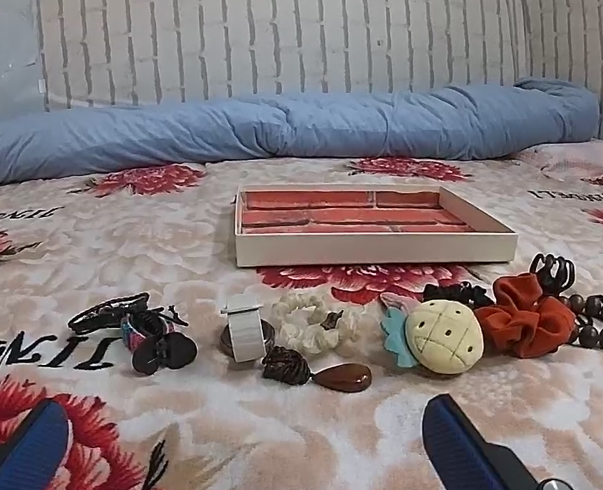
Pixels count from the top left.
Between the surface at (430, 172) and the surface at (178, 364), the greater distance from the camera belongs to the surface at (430, 172).
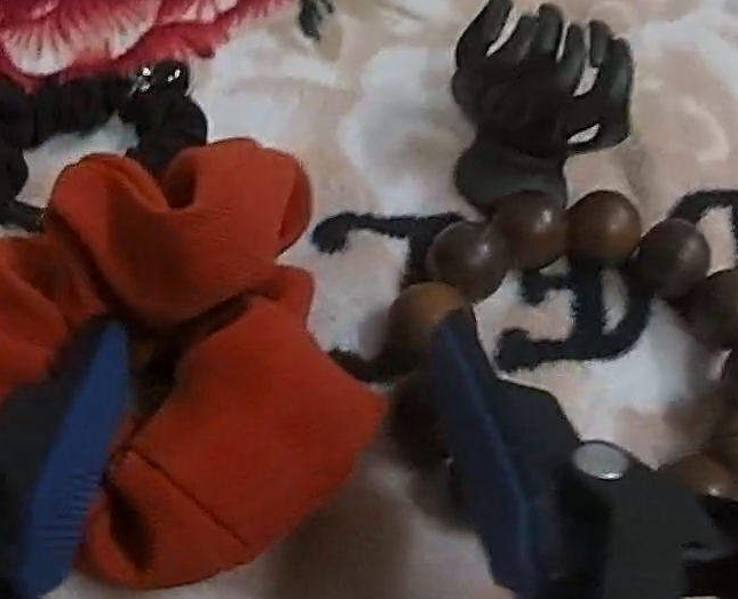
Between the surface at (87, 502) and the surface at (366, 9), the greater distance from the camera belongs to the surface at (366, 9).
